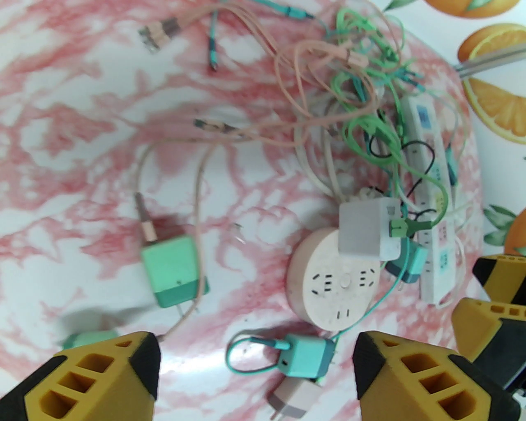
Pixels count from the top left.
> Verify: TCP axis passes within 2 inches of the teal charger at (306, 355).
nope
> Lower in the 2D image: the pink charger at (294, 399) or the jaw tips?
the pink charger at (294, 399)
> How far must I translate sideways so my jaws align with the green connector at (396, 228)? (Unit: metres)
right: 0.119 metres
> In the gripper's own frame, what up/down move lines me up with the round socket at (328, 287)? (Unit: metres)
down: 0.085 metres
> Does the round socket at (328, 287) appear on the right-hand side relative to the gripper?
yep
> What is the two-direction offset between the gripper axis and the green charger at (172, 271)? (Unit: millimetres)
left: 48 millimetres and down: 38 millimetres
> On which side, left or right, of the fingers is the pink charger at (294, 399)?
right
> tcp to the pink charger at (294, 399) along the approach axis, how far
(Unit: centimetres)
5.1 centimetres
